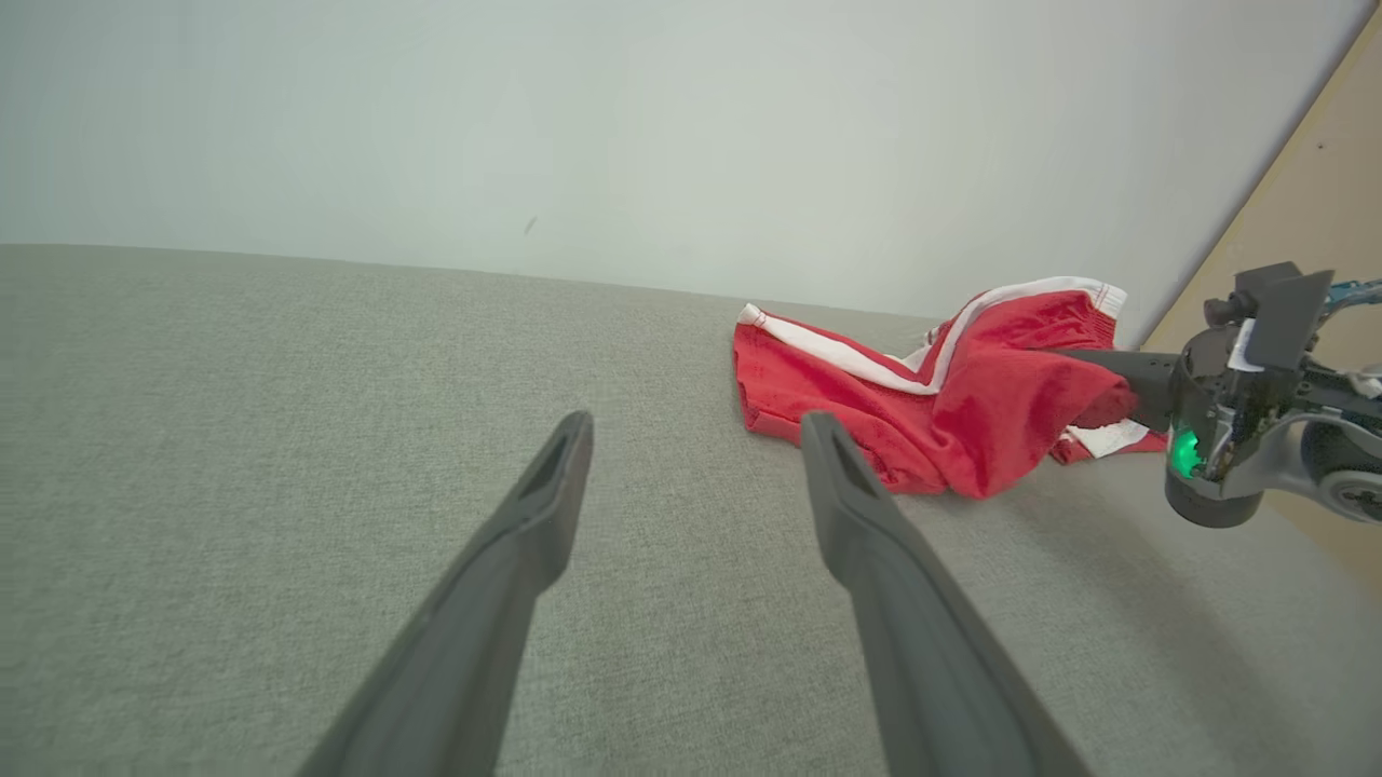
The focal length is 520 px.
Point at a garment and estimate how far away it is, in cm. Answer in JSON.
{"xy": [957, 413], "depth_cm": 30.9}
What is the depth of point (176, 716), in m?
0.140
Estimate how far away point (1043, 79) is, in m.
0.596
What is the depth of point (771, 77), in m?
0.516
